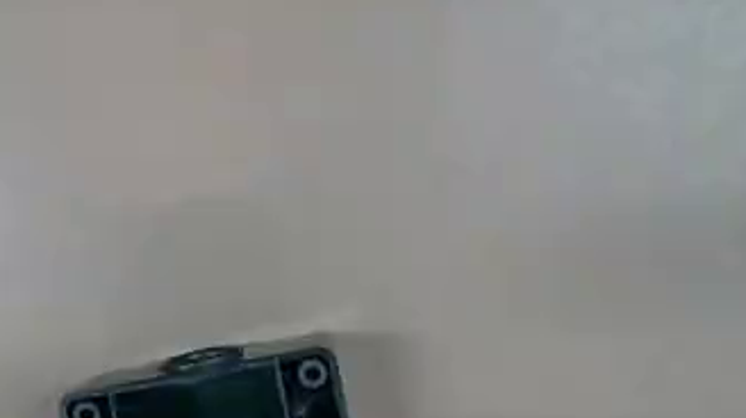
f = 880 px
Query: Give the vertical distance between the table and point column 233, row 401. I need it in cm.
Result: approximately 2.9 centimeters
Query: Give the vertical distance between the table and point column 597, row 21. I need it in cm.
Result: approximately 0.0 centimeters
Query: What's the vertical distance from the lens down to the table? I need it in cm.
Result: approximately 24.9 centimeters
